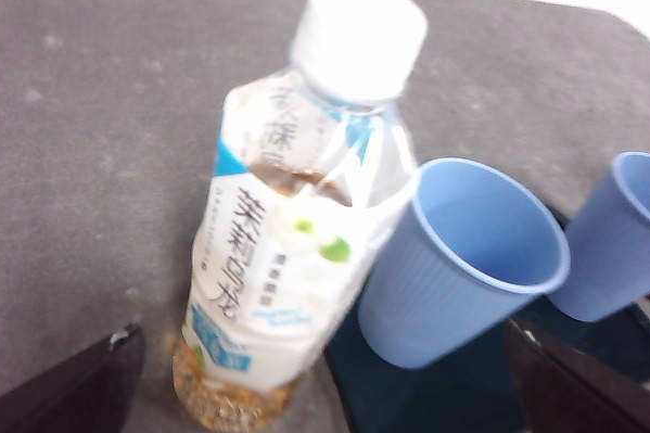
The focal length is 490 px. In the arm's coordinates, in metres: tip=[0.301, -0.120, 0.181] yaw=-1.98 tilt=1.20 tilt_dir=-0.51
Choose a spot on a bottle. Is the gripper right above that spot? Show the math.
Bottle: pixel (314, 182)
Where the gripper would land: below the image
Error right in the image ~ -0.010 m
Error up in the image ~ 0.033 m
Image right, in the arm's axes = (cos(yaw), sin(yaw)) = (cos(-1.98), sin(-1.98)) = (-0.398, -0.917)
Image up, in the arm's axes = (-sin(yaw), cos(yaw)) = (0.917, -0.398)
Move = error right * image right + error up * image up = -0.010 * (-0.398, -0.917) + 0.033 * (0.917, -0.398) = (0.034, -0.004) m
Target = tip + move = (0.301, -0.120) + (0.034, -0.004) = (0.335, -0.124) m
Distance to move = sqrt(0.034**2 + (-0.004)**2) = 0.034 m
Lined up (within 0.02 m)? 0.034 >= 0.02, so no
